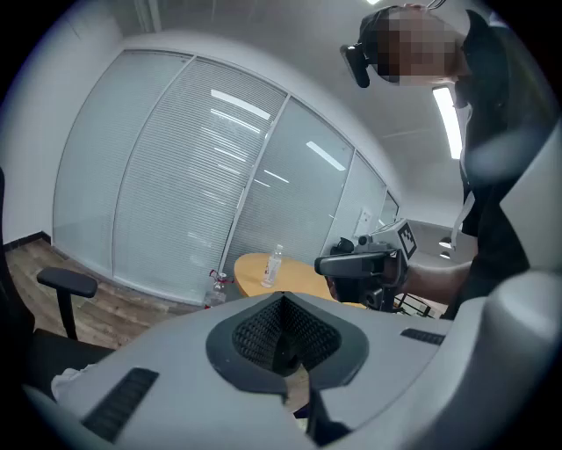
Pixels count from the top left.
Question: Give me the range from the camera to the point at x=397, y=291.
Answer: Approximately 16.5 centimeters.

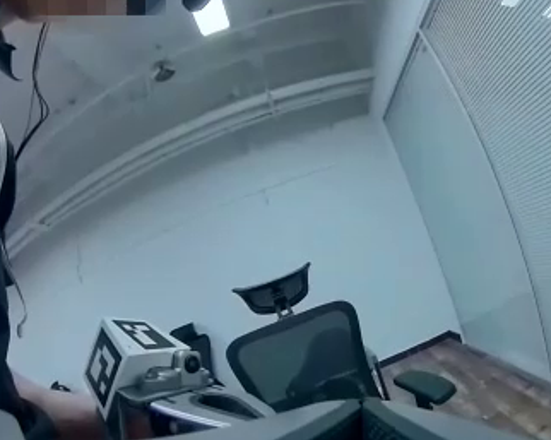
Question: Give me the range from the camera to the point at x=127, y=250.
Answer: Approximately 315.9 centimeters.

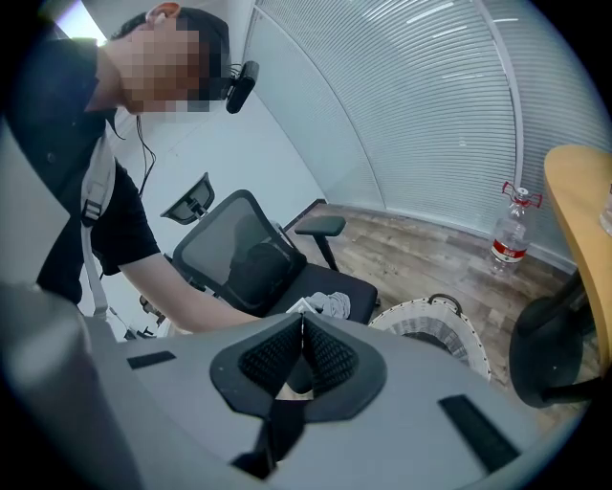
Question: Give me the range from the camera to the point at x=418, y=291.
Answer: Approximately 75.6 centimeters.

